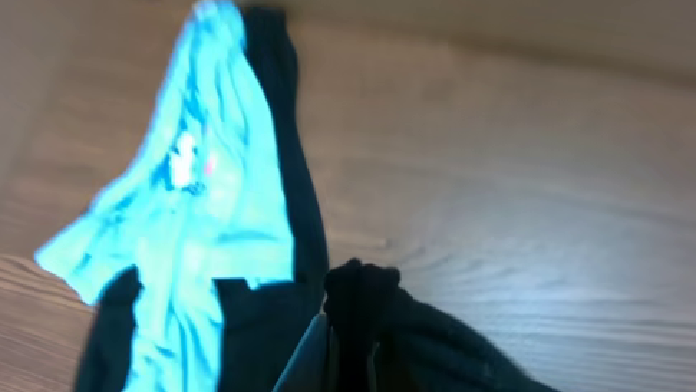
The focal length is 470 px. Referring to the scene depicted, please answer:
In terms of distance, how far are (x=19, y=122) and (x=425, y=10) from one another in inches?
20.11

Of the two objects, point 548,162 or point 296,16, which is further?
point 296,16

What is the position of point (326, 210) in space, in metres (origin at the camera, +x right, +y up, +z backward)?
(-0.023, -0.015, -0.520)

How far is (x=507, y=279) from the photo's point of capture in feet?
1.568

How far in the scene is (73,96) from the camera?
0.602 metres

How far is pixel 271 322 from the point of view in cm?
47.3

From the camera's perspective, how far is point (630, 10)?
1.387 feet

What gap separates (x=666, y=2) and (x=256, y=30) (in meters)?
0.428

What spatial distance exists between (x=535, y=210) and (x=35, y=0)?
0.631 meters

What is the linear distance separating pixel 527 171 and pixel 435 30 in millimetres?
198

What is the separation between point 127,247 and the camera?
1.666 feet

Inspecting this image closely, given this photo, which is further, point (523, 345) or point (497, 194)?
point (497, 194)

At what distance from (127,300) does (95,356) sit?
6.1 centimetres

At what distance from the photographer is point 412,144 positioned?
0.531 metres

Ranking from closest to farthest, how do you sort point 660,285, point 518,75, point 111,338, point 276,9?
point 660,285
point 111,338
point 518,75
point 276,9

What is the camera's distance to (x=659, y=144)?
49.7cm

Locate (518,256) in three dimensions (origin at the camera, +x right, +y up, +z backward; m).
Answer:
(0.178, -0.062, -0.483)

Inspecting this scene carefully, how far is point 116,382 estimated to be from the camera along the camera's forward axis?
47.4cm

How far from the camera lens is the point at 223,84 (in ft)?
1.779

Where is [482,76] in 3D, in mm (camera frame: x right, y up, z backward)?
(161, 142, -544)

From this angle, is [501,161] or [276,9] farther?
[276,9]

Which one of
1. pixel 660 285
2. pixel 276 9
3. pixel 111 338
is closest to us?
pixel 660 285

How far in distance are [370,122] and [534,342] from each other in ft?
0.953
